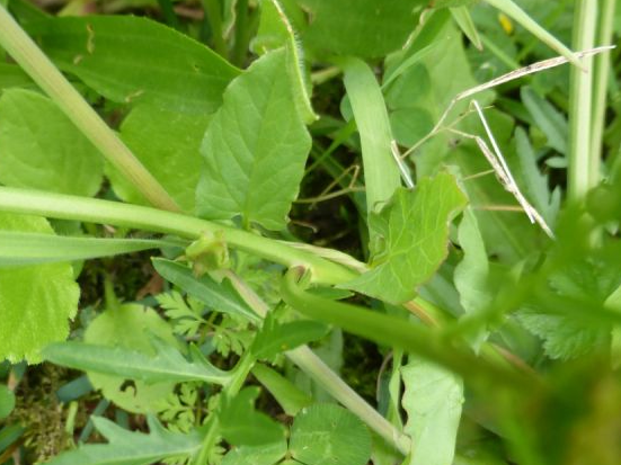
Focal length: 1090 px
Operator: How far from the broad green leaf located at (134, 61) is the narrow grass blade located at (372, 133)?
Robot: 46 mm
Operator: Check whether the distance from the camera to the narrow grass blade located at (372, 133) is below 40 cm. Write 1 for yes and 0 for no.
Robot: 1
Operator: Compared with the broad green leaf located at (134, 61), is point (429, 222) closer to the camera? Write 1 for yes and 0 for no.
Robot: 1
